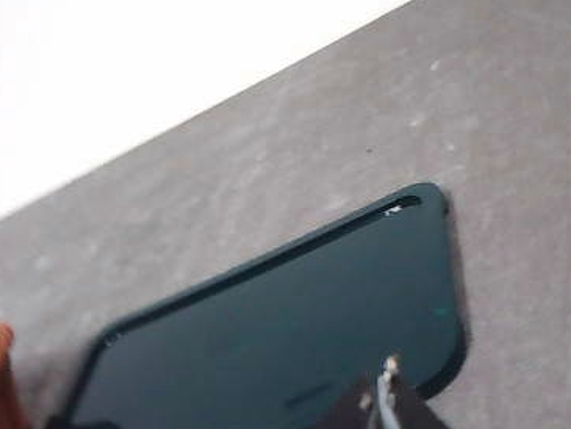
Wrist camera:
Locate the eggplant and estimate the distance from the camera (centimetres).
I don't see any eggplant in this image.
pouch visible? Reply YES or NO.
NO.
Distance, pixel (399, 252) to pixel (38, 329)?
~35 centimetres.
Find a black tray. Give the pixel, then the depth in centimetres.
(272, 335), 38 centimetres
